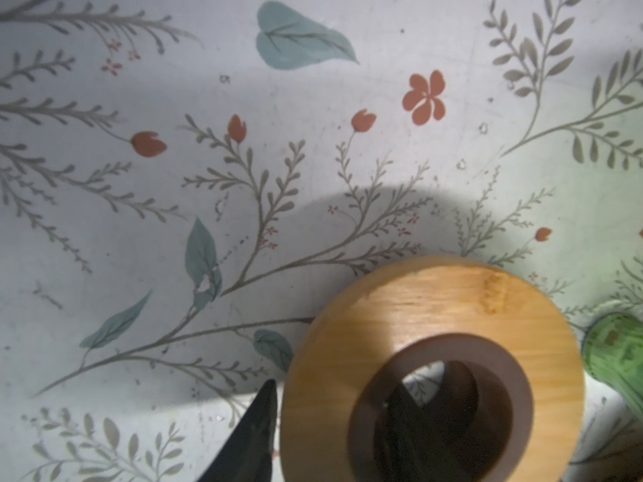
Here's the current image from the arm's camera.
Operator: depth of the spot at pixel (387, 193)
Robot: 9.7cm.
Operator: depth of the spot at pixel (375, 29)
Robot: 8.8cm.
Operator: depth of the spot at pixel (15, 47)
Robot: 8.1cm.
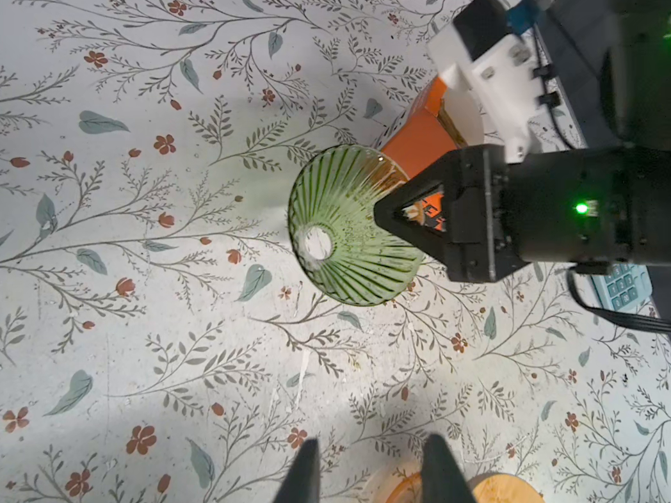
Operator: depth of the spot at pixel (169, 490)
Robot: 29.6cm.
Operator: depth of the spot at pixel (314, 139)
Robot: 41.8cm.
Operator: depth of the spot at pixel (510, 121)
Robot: 22.6cm.
